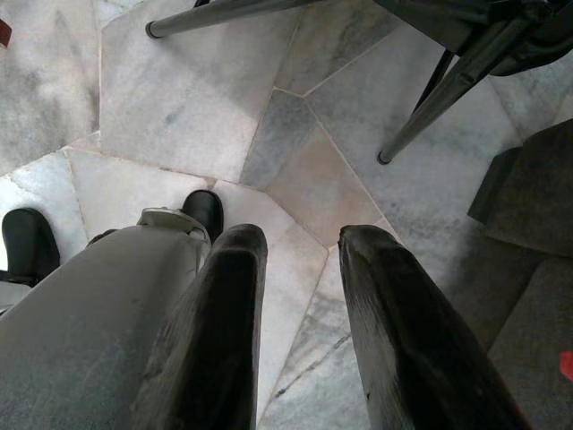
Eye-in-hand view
How far is the spot at pixel (407, 236) away from the spot at pixel (561, 255) in mm? Format: JSON
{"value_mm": 256}
How much distance separates the camera from the spot at pixel (156, 158) in mm? Format: JSON
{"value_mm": 613}
The spot at pixel (561, 255) vs the spot at pixel (117, 177), which is nearer the lens? Format: JSON
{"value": "spot at pixel (561, 255)"}
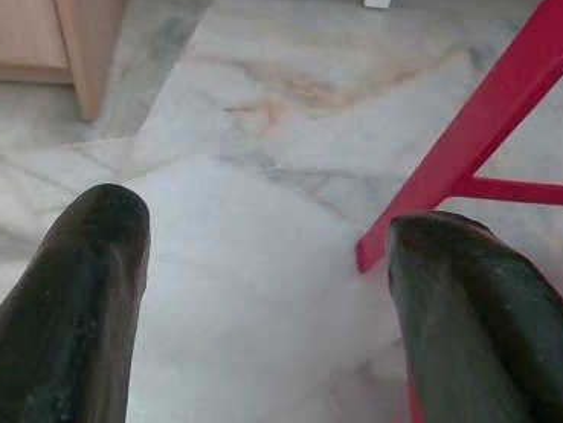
How far is the spot at pixel (234, 57) away from the spot at pixel (162, 419) in mm? Format: JSON
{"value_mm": 495}
How much distance separates the camera from the spot at pixel (354, 173) in mm? Format: JSON
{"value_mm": 771}
The spot at pixel (162, 419) vs the spot at pixel (234, 57), which is nearer the lens? Format: JSON
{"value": "spot at pixel (162, 419)"}
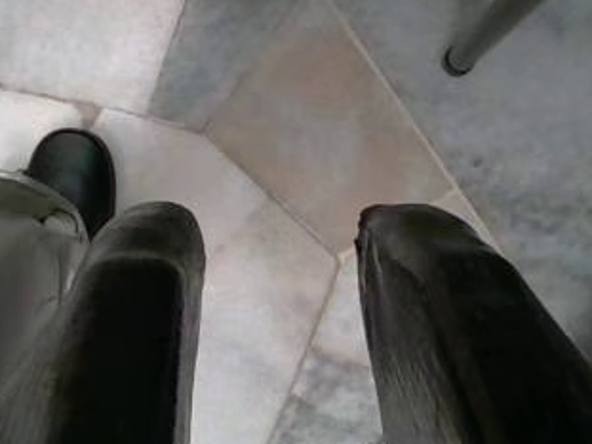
How far is the spot at pixel (457, 157) away from the spot at pixel (503, 107) in mm? Format: JSON
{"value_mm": 58}
How much distance separates the camera from the spot at pixel (457, 157) in mm? Format: JSON
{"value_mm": 669}
